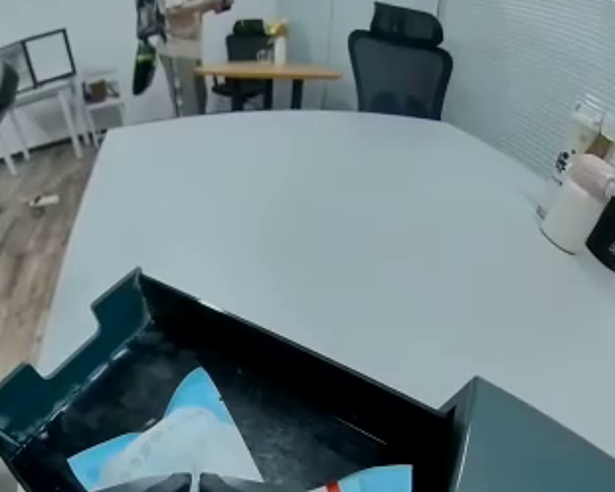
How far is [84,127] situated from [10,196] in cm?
127.7

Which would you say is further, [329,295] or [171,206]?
[171,206]

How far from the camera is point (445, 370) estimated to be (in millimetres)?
211

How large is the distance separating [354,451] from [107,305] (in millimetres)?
159

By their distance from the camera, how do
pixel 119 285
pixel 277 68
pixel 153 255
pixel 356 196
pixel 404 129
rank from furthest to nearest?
pixel 277 68 → pixel 404 129 → pixel 356 196 → pixel 153 255 → pixel 119 285

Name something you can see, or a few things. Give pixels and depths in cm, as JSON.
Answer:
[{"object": "packet", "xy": [171, 451], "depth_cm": 9.0}, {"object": "desk", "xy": [347, 232], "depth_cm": 33.0}, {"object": "open box", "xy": [50, 384], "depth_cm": 10.6}]

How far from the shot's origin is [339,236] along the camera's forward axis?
321 millimetres

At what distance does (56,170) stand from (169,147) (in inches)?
103.15

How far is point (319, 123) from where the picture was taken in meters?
0.689

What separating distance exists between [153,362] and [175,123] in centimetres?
61.7

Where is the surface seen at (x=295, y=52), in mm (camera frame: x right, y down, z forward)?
(-2, -1739, 2679)

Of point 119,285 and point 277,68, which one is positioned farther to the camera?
point 277,68

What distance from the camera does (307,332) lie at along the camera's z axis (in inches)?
8.30

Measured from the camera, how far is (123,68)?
2.707m

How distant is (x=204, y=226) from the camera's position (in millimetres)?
297

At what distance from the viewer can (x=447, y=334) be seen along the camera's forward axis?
0.788ft

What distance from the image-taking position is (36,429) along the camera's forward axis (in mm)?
95

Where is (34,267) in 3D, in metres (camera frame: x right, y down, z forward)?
(-1.380, 0.035, 1.133)
